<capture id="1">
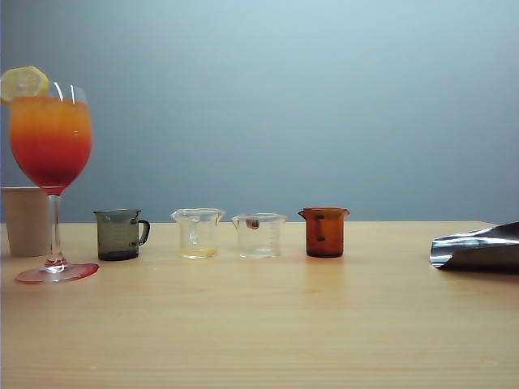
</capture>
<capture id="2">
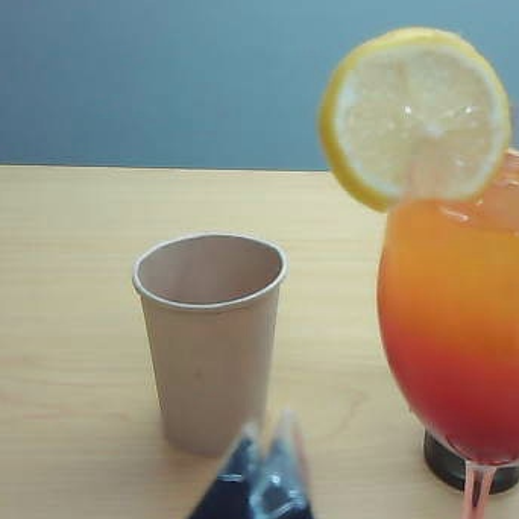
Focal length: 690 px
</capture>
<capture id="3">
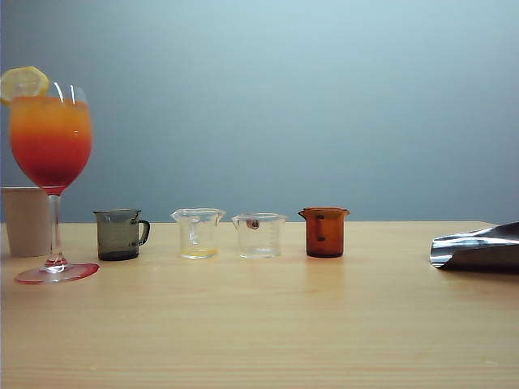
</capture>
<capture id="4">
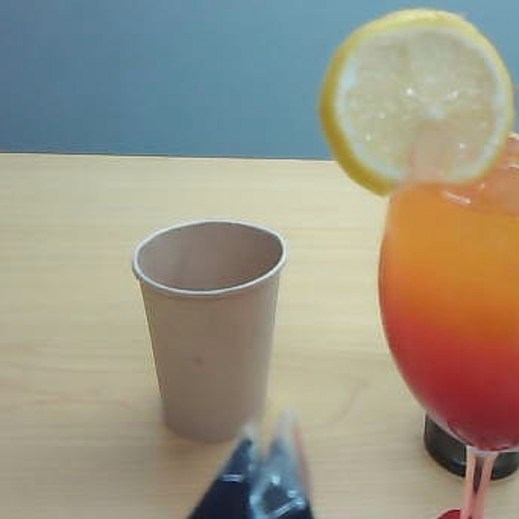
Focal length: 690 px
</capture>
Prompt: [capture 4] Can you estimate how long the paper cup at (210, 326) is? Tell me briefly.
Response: 11.1 cm.

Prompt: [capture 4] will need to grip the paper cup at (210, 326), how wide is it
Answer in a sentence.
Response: I'd put it at 6.2 cm.

